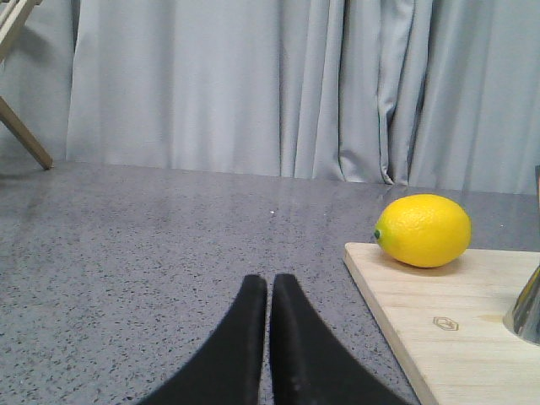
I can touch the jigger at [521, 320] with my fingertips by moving 18 centimetres right, 12 centimetres down and 14 centimetres forward.
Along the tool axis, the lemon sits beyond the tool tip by 22 centimetres.
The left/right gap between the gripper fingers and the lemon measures 13 centimetres right.
